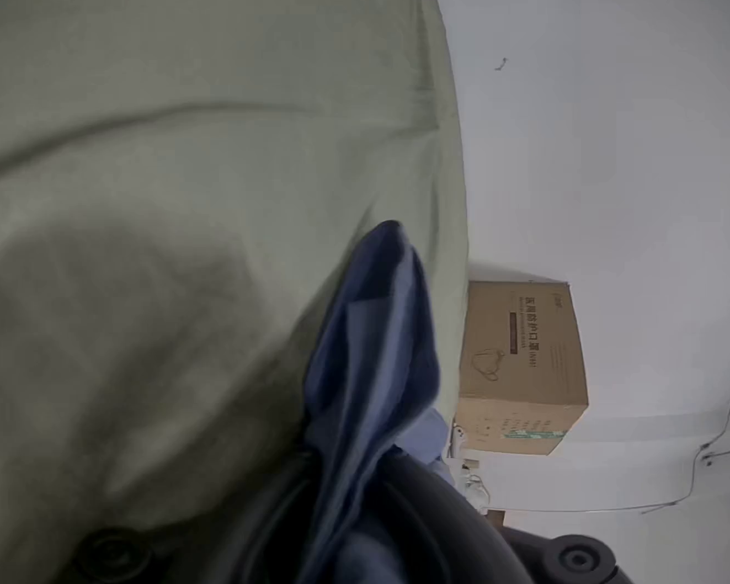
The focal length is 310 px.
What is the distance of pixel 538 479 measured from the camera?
2242 mm

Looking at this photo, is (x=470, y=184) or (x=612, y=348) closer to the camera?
(x=470, y=184)

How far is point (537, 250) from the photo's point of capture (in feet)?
3.95

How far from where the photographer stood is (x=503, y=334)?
1.17 meters

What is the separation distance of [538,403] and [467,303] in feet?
1.75

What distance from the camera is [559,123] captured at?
821 mm

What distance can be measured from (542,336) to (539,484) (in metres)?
2.16

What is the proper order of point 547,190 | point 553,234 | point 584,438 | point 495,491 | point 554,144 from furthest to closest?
point 495,491, point 584,438, point 553,234, point 547,190, point 554,144

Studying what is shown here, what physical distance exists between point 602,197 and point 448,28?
0.81m

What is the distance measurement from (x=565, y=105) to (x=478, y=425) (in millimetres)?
1206

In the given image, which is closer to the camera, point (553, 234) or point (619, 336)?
point (553, 234)

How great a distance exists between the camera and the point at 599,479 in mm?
1987

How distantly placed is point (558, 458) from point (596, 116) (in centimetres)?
258.7

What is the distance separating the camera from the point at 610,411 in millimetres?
1827

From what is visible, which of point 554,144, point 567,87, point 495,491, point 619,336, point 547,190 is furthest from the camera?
point 495,491

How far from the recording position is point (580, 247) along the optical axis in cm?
111.9

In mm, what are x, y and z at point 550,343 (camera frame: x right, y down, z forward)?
(728, 195, 1081)

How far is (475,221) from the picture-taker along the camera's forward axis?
47.12 inches

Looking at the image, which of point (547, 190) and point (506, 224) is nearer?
point (547, 190)

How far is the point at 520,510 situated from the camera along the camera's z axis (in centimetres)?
235.4

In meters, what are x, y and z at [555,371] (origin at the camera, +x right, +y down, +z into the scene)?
(0.698, 0.285, 0.991)

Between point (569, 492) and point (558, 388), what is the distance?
230.8cm

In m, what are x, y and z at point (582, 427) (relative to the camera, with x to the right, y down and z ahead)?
(1.830, 1.115, 2.059)
